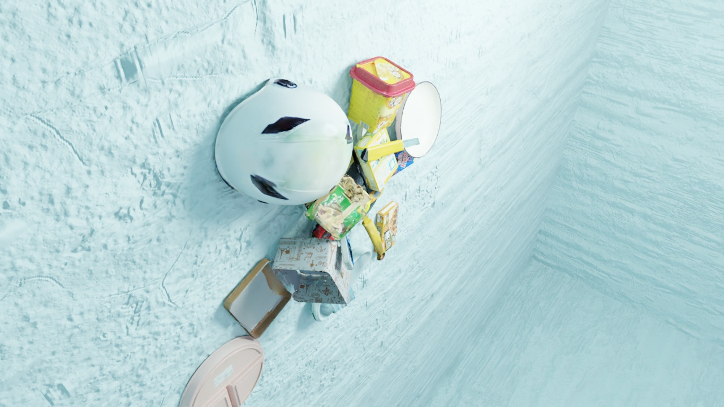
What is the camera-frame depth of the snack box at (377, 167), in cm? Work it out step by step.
Edge pixels: (366, 135), (383, 189)
Real size parallel to the image plane ≈ 12.8 cm
Size in pixels = √((383 - 366)² + (189 - 135)²) = 57 px
Focal length ≈ 520 px
Depth = focal length · real size / size in pixels = 520 · 12.8 / 57 = 116.8 cm
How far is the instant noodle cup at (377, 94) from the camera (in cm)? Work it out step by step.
Edge pixels: (392, 61), (353, 122)
Real size parallel to the image plane ≈ 15.1 cm
Size in pixels = √((392 - 353)² + (122 - 61)²) = 72 px
Depth = focal length · real size / size in pixels = 520 · 15.1 / 72 = 109.1 cm
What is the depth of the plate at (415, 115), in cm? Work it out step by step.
Edge pixels: (428, 81), (413, 157)
Real size parallel to the image plane ≈ 19.5 cm
Size in pixels = √((428 - 413)² + (157 - 81)²) = 77 px
Depth = focal length · real size / size in pixels = 520 · 19.5 / 77 = 131.7 cm
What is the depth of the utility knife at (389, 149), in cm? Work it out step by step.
Edge pixels: (360, 157), (419, 141)
Real size parallel to the image plane ≈ 13.7 cm
Size in pixels = √((419 - 360)² + (157 - 141)²) = 61 px
Depth = focal length · real size / size in pixels = 520 · 13.7 / 61 = 116.8 cm
